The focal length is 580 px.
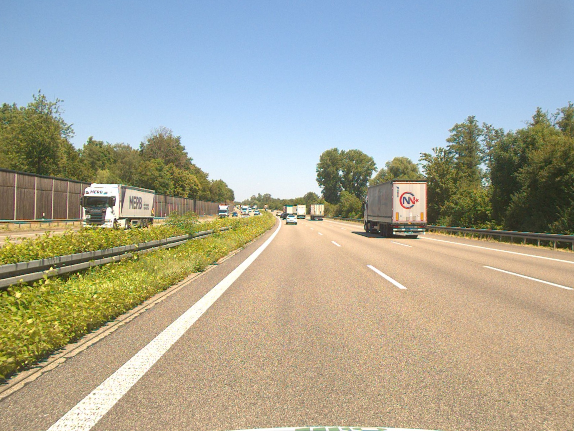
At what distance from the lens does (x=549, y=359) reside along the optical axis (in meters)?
6.23

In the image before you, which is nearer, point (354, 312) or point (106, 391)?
point (106, 391)

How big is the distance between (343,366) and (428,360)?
96cm

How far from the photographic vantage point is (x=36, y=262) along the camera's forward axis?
9.00 metres

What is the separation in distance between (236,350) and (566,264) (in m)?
16.6

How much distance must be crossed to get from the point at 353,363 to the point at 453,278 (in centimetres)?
924

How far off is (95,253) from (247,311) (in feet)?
12.9

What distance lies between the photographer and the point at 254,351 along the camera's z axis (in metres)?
6.73

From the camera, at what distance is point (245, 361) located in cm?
617

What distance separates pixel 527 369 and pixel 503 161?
41.8m

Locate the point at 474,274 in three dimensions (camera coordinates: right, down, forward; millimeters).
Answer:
(5067, 1525, 15500)

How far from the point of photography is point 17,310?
7708mm

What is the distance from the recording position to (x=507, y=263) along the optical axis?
63.0ft

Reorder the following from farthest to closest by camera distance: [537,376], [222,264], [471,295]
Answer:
[222,264], [471,295], [537,376]

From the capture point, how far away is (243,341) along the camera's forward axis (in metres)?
7.19

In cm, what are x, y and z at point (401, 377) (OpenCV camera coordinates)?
(112, 151, 562)

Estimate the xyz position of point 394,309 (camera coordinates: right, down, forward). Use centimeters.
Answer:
(181, 150, 968)

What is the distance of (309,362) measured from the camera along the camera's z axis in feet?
20.2

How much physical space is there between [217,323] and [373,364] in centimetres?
298

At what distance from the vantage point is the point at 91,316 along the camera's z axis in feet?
25.5

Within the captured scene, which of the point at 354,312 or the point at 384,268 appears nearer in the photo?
the point at 354,312

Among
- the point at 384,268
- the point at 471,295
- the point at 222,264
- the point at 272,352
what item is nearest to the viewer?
the point at 272,352

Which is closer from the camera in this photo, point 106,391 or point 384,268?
point 106,391
